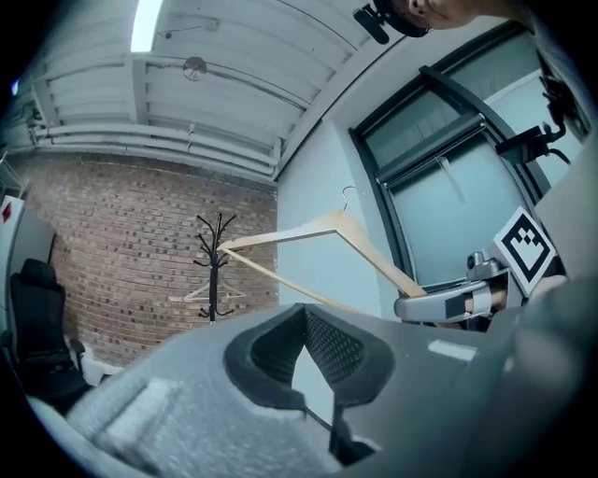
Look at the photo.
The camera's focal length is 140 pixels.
dist pixel x=426, y=233 to pixel x=236, y=265 (m)	1.54
pixel x=236, y=265 distance from viewpoint (m)	1.29
further back: pixel x=426, y=233 or pixel x=286, y=253	pixel x=286, y=253
